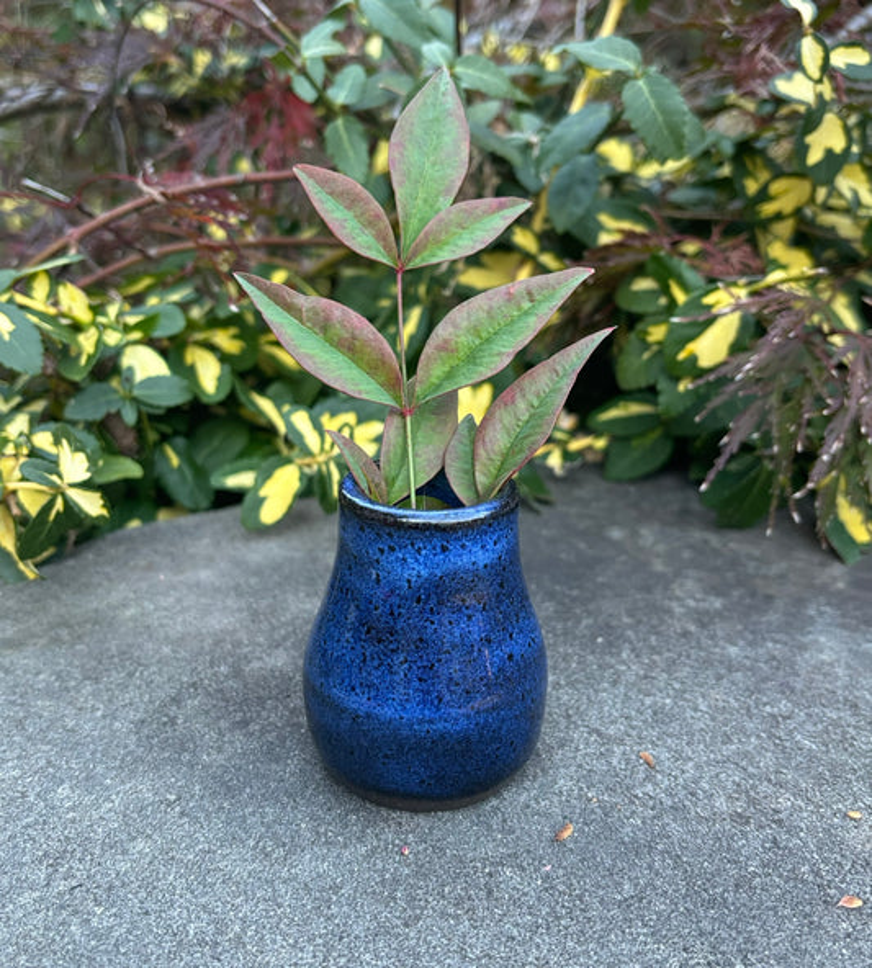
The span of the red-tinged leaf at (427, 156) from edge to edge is 2.3 centimetres.
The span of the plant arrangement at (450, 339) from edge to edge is 11.8 centimetres.
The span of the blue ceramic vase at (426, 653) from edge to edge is 6.8 centimetres.
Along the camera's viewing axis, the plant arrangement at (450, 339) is 40.9 centimetres out.
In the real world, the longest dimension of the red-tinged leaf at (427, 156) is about 5.5 centimetres.
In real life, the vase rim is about 5.0 centimetres long.
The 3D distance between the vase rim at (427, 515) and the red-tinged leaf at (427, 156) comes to 10.4 centimetres.
